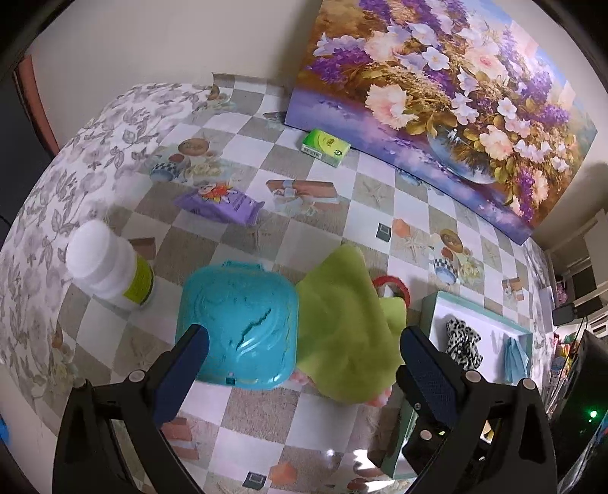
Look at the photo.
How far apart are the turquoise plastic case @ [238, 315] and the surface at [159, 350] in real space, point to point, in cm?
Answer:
I get 13.1 cm.
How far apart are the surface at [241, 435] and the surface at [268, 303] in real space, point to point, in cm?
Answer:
I get 15.4 cm.
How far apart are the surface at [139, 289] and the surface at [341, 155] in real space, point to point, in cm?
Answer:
I get 30.9 cm.
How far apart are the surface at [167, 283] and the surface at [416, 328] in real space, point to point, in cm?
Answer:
I get 23.8 cm.
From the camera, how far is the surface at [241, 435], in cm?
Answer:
Its depth is about 18.0 cm.
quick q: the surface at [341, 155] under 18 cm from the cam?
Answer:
nope
